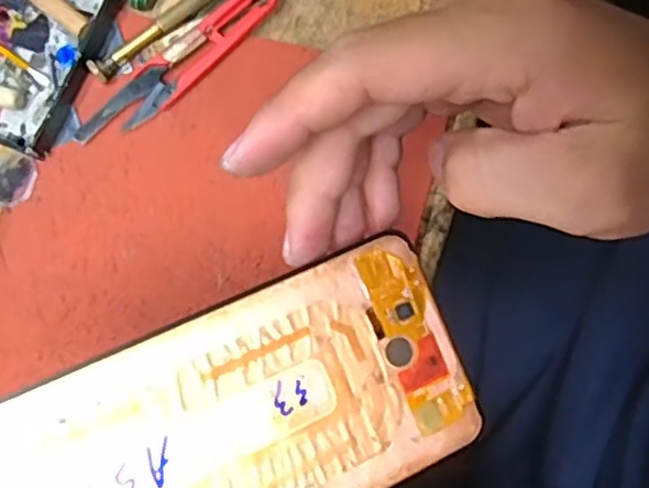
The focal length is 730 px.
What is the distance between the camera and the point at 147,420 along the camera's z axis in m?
0.202

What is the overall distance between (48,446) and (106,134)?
0.198 metres

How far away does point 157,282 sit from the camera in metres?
0.339

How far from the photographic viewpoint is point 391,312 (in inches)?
8.85

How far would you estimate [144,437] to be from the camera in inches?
7.90

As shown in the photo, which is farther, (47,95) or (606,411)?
(606,411)

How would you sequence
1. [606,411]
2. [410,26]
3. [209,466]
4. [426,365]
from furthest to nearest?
[606,411], [426,365], [209,466], [410,26]

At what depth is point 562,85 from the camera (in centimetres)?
18.5

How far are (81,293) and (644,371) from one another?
32.6cm

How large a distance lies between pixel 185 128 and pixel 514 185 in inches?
7.91

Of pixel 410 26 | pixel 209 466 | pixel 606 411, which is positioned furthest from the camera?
pixel 606 411

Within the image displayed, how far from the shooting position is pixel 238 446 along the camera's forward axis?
209 mm

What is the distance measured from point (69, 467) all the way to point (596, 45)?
175 mm

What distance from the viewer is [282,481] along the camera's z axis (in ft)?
0.696

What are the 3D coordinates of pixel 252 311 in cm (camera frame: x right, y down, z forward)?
(-2.1, 2.0, 21.3)

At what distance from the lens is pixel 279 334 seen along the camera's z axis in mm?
214

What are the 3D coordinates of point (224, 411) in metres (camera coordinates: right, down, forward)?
(-0.028, 0.047, 0.209)

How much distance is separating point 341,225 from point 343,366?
45mm

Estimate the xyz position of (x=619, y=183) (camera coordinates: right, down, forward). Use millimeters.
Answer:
(76, -16, 190)

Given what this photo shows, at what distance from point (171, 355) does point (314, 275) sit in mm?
48

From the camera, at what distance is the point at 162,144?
35.4cm

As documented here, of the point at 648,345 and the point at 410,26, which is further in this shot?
the point at 648,345
